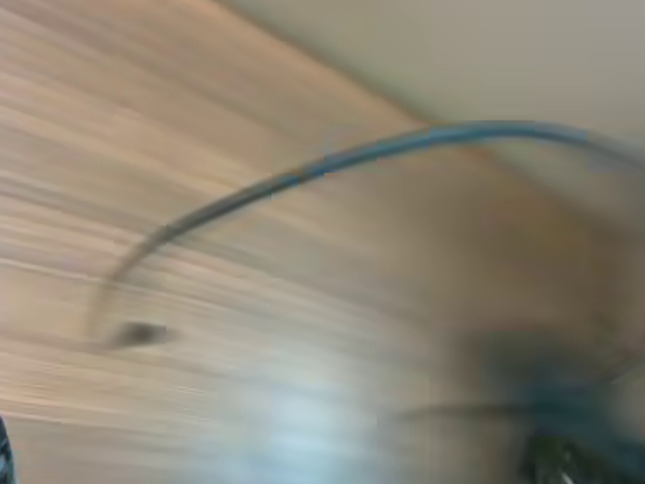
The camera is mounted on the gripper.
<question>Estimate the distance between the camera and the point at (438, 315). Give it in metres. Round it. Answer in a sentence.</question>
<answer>The estimated depth of the point at (438, 315) from the camera is 0.65m.</answer>
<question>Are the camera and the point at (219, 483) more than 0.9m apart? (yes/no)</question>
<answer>No.</answer>
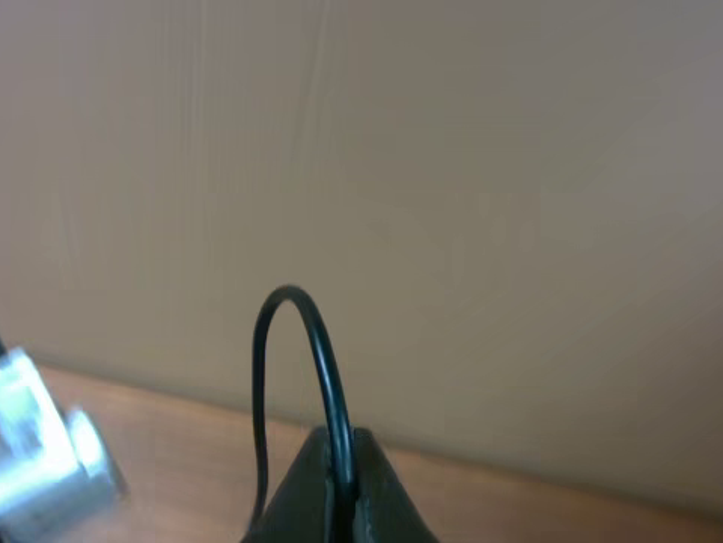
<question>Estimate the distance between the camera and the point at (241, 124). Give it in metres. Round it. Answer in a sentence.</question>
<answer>The estimated depth of the point at (241, 124) from the camera is 0.43m.</answer>
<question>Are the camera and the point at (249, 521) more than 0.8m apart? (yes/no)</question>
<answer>No.</answer>
